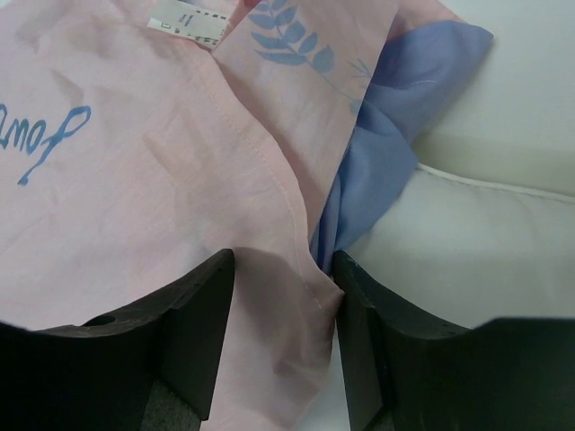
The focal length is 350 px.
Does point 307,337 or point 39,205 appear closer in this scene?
point 307,337

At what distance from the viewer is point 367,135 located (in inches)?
6.59

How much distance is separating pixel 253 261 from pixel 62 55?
0.182 metres

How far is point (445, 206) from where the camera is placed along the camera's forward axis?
0.175 m

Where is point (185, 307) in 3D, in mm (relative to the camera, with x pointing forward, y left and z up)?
(86, 27, -23)

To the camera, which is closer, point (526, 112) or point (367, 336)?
point (367, 336)

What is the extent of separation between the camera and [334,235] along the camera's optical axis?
0.150 metres

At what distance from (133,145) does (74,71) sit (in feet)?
0.258

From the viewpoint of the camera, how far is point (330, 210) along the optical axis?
149mm

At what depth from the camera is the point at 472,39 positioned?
0.213 metres

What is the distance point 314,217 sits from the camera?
142 millimetres

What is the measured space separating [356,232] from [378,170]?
0.031 m

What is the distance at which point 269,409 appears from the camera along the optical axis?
135 millimetres

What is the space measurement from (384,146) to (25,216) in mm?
190

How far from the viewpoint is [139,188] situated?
16.0 centimetres

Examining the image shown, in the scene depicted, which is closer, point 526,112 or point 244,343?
point 244,343

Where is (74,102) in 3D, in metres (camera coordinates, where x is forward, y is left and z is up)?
(0.192, 0.122, 0.061)

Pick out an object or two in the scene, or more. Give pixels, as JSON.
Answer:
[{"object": "label", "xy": [187, 20]}]
